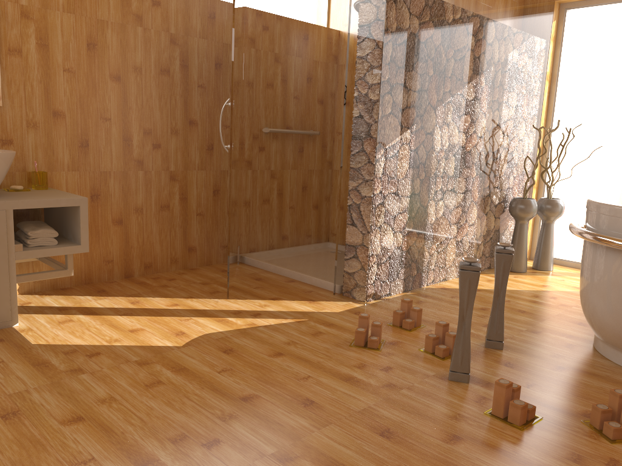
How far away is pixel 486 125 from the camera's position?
361 cm

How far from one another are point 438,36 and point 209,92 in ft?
4.84

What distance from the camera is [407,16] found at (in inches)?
112

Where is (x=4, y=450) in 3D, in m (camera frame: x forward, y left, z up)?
(1.50, 0.85, -0.61)

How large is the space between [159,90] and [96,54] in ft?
1.35

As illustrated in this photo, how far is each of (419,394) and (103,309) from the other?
64.7 inches

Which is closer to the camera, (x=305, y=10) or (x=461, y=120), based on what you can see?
(x=461, y=120)

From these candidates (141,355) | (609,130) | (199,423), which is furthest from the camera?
(609,130)

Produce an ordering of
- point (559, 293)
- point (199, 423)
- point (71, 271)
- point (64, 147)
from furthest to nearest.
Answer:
1. point (559, 293)
2. point (64, 147)
3. point (71, 271)
4. point (199, 423)

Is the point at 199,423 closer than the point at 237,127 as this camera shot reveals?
Yes

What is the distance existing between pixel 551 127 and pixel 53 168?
141 inches

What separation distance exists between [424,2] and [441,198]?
1137 mm

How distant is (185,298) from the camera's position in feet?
9.73

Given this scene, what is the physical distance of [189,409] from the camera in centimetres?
177

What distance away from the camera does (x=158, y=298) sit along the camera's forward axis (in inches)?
115

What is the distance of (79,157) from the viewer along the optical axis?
3.00 meters

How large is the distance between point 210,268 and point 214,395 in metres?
1.83

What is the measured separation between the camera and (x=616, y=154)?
396cm

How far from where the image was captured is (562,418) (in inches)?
72.0

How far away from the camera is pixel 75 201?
99.6 inches

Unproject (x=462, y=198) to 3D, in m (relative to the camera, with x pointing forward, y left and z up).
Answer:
(3.54, -1.00, 0.23)

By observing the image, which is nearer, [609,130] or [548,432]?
[548,432]

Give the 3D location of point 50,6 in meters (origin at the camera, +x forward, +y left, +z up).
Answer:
(2.78, 1.35, 1.17)
